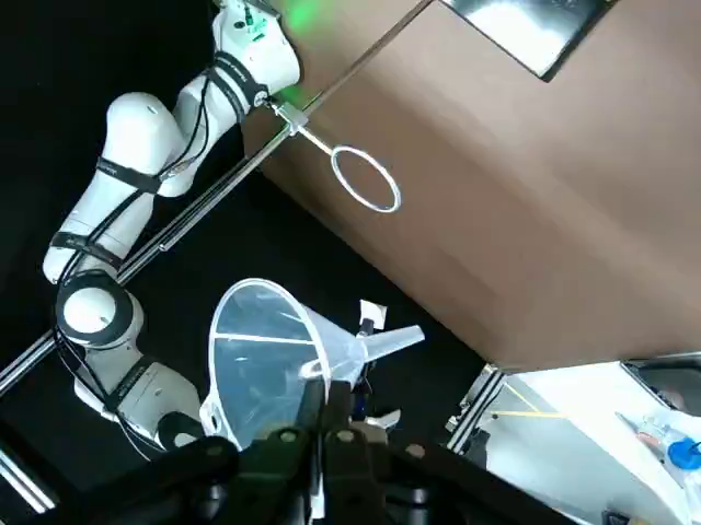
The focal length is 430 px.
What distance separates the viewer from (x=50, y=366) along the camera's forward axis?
1.136 m

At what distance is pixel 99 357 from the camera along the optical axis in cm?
69.5

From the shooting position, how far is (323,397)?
0.142 meters

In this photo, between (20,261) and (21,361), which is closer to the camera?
(20,261)

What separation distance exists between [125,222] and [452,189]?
24.53 inches

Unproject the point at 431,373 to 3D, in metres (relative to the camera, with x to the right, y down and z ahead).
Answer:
(0.265, 0.356, 1.436)

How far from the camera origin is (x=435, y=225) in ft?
3.361

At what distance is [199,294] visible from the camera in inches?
54.24

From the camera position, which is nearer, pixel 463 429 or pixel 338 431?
pixel 338 431

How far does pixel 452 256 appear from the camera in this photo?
3.533 feet

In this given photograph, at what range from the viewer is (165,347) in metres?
1.333

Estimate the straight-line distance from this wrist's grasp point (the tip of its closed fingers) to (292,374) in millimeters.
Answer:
77

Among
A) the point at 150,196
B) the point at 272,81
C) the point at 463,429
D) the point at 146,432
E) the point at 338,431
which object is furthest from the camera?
the point at 463,429

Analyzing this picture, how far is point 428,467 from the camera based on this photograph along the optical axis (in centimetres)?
9.7

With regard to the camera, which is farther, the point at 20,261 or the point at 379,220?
the point at 379,220

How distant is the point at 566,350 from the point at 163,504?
112.6 centimetres

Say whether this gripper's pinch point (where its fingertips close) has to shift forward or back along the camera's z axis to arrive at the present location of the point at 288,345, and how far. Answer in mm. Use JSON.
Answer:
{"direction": "forward", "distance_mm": 71}

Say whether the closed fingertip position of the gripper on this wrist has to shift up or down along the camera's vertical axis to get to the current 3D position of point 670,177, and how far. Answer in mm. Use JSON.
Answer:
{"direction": "up", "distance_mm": 169}

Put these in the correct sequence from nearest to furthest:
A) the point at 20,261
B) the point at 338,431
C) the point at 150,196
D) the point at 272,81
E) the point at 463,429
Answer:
the point at 338,431
the point at 150,196
the point at 272,81
the point at 20,261
the point at 463,429

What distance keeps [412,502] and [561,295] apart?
0.903 m

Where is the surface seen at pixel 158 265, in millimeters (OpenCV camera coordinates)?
(-631, -11, 1377)

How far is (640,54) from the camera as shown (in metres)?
0.467

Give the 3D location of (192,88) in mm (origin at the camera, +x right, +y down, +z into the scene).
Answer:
(-313, -354, 826)

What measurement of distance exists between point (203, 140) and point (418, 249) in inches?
24.56

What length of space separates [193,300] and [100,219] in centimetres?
68.6

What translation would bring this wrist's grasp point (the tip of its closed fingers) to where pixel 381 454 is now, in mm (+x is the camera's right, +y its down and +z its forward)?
(15, -5, -51)

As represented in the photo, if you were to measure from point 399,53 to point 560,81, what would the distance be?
0.266 meters
